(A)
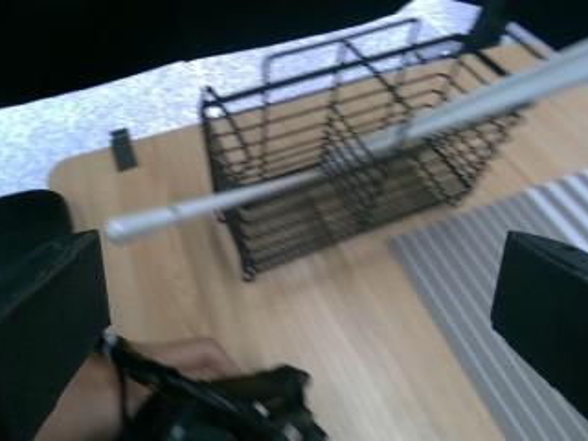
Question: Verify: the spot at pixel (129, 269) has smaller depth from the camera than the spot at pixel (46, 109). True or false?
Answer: True

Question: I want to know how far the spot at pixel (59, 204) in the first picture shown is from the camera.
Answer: 0.33 metres

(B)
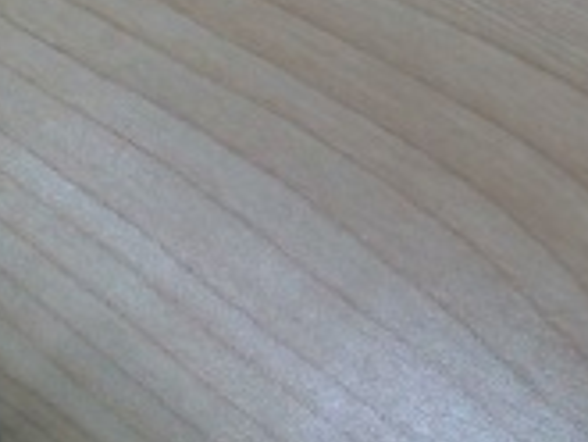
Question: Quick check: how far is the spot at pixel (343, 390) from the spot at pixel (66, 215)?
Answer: 0.05 metres

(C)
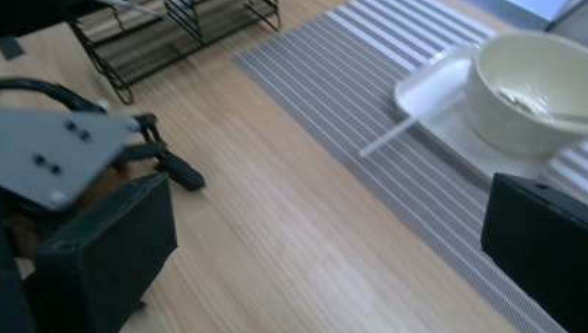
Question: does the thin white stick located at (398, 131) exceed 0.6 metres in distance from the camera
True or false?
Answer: False

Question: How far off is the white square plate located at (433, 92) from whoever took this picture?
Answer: 0.34 metres

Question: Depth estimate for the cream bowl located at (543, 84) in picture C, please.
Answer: 0.30 metres

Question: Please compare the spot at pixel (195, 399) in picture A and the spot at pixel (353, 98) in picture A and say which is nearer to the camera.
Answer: The spot at pixel (195, 399) in picture A

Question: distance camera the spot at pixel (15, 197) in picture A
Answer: 0.33 metres

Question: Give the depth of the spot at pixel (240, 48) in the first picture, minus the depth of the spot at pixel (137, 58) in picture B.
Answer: 1.12 metres

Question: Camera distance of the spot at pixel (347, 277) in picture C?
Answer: 0.24 metres

